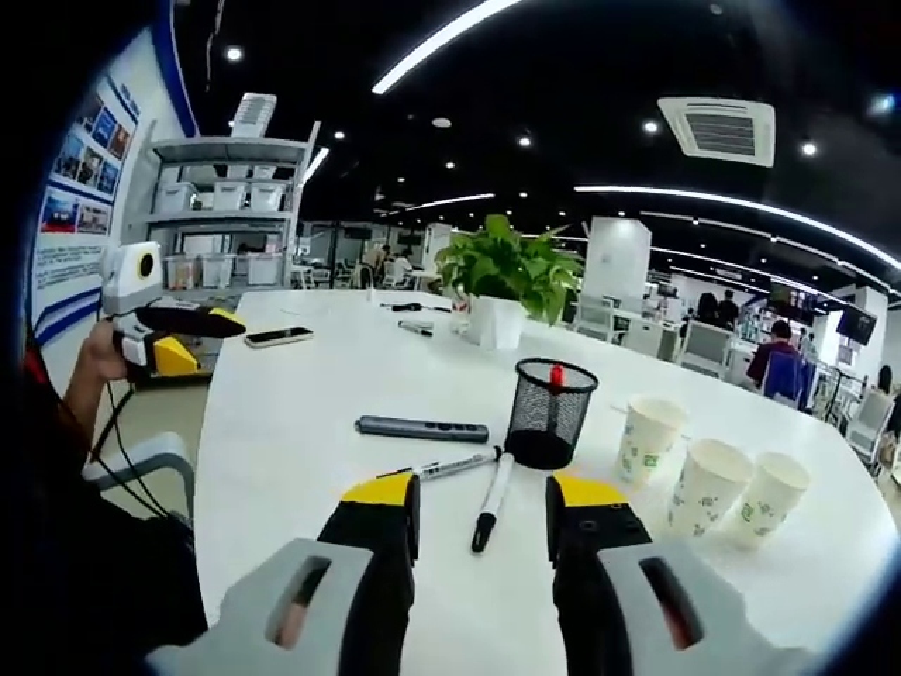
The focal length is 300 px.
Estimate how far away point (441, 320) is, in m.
1.020
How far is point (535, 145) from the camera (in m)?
3.120
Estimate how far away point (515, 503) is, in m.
0.233
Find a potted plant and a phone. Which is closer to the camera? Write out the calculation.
Potted plant: pixel (514, 275), depth ≈ 64.8 cm
Phone: pixel (268, 338), depth ≈ 52.6 cm
Depths: 52.6 < 64.8
Answer: phone
